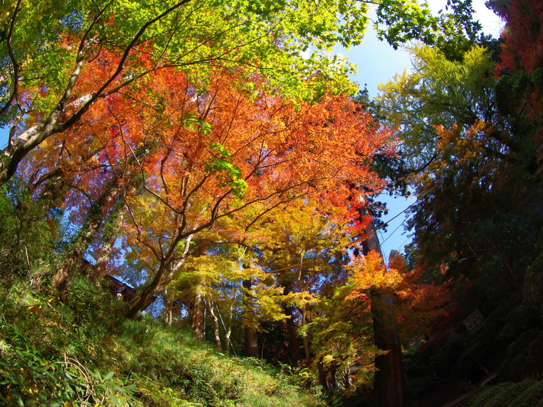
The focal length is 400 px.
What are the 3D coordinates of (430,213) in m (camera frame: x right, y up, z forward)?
(5.00, -0.33, 12.46)

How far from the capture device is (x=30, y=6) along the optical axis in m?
5.64

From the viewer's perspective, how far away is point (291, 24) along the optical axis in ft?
18.1

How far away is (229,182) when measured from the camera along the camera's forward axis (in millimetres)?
6378

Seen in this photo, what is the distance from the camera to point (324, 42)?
18.3ft

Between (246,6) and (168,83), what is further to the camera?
(168,83)

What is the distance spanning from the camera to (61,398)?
3.84m

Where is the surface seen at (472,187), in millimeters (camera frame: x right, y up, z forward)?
(5856, 480, 11536)

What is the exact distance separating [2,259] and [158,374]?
3118 mm

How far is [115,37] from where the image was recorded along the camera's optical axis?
5941 millimetres

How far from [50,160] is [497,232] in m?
11.7

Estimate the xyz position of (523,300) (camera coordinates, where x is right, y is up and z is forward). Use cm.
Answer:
(619, -237, 972)

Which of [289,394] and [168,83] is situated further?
[289,394]

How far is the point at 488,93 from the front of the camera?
14601 mm

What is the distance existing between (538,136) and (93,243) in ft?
35.5

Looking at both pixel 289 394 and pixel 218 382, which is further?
pixel 289 394

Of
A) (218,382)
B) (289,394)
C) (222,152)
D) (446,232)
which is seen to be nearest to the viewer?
(222,152)

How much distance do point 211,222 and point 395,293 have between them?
980cm

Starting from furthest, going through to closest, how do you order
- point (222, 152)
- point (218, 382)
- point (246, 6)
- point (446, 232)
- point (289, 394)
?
point (446, 232), point (289, 394), point (218, 382), point (222, 152), point (246, 6)

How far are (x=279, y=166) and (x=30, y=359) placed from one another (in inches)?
254

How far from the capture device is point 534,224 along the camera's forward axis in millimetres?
10478

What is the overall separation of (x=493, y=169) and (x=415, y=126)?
14.0 feet

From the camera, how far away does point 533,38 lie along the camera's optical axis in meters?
11.0
